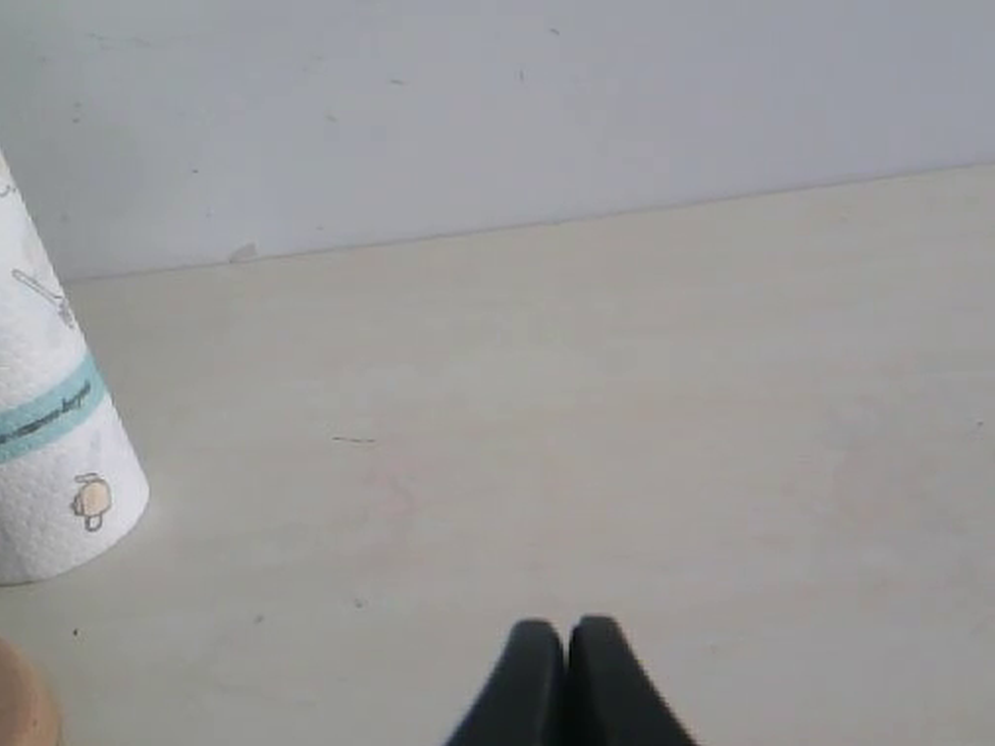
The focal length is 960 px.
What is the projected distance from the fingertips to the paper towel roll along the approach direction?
10.6 in.
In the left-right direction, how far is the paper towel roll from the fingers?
8.3 in left.
